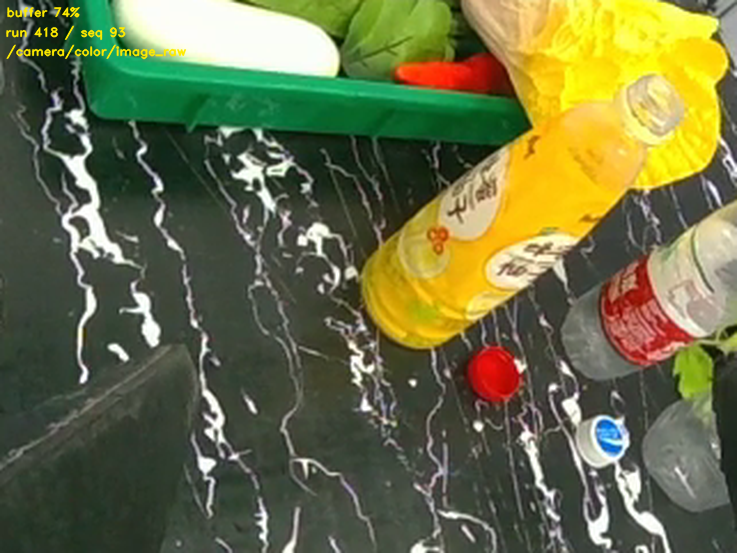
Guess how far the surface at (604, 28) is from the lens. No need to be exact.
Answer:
Estimated at 51 centimetres.
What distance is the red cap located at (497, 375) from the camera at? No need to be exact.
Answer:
54 centimetres, roughly.
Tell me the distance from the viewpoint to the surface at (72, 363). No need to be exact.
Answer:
Maybe 43 centimetres.
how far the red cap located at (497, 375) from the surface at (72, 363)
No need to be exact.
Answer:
It comes to 24 centimetres.
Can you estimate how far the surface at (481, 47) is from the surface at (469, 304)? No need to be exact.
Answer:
25 centimetres
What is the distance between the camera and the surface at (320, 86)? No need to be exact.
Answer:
Looks like 50 centimetres.
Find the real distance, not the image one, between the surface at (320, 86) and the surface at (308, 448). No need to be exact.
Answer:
They're about 20 centimetres apart.
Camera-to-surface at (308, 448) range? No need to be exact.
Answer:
Maybe 47 centimetres.
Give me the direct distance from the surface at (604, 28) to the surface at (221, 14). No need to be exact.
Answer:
Straight line: 22 centimetres.
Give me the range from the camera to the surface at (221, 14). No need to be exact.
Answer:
It's roughly 49 centimetres from the lens.
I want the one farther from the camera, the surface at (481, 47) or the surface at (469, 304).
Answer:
The surface at (481, 47), it's more distant.
